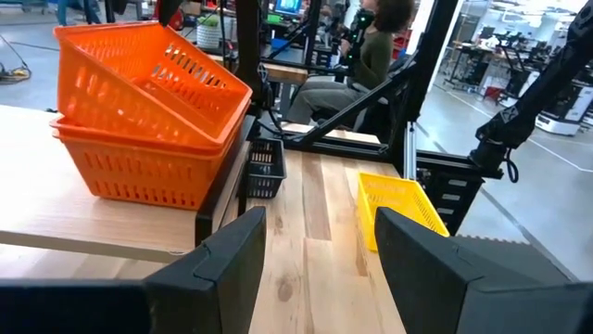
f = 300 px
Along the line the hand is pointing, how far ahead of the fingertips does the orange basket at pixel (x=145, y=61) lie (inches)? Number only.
9.1

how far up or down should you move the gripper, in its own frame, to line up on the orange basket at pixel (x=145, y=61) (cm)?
5.5 up

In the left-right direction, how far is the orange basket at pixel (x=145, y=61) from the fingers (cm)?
17.0 left

